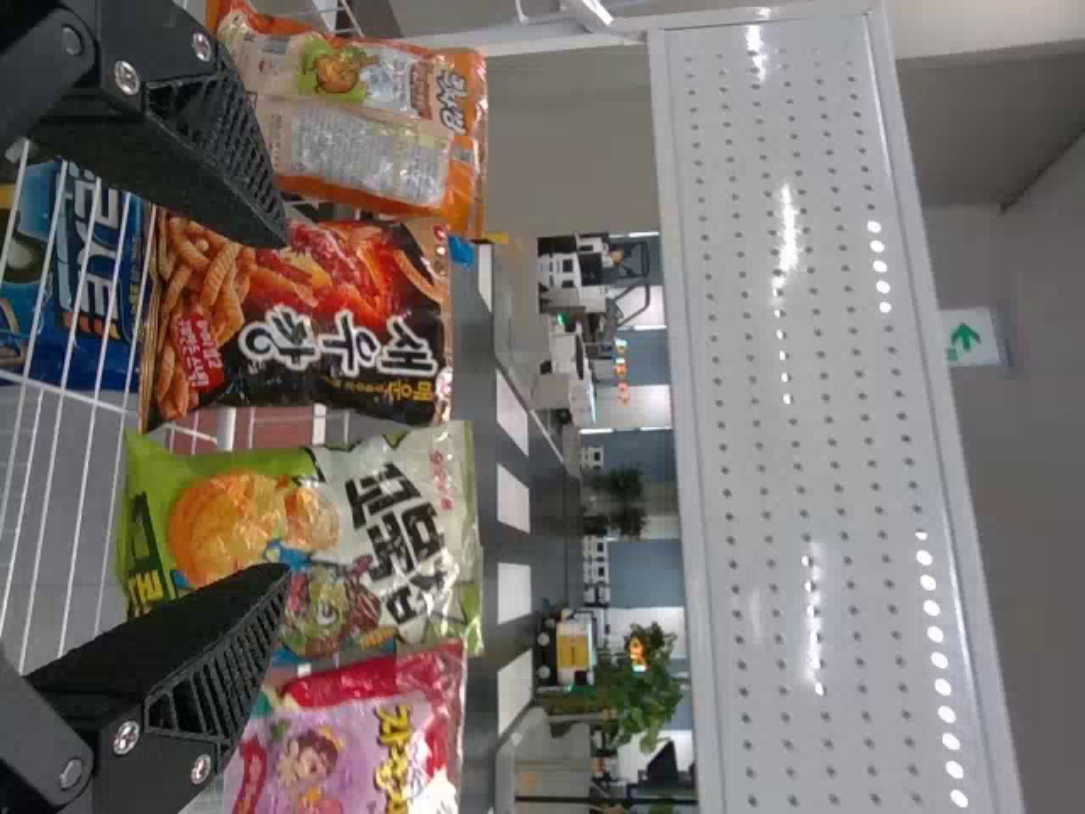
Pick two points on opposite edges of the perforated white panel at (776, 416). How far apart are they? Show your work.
Real span ≈ 18.8 cm
Edges: (675, 423), (954, 404)
Apparent span = √((954 − 675)² + (423 − 404)²) = 280 px
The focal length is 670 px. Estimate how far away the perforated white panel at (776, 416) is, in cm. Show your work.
Depth = focal length × real span ÷ apparent span = 670 × 18.8 ÷ 280 = 45.0 cm
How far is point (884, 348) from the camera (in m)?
0.466
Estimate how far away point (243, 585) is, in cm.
14.5
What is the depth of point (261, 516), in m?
0.403
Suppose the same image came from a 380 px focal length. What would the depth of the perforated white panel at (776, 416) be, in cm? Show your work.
Depth = focal length × real span ÷ apparent span = 380 × 18.8 ÷ 280 = 25.5 cm
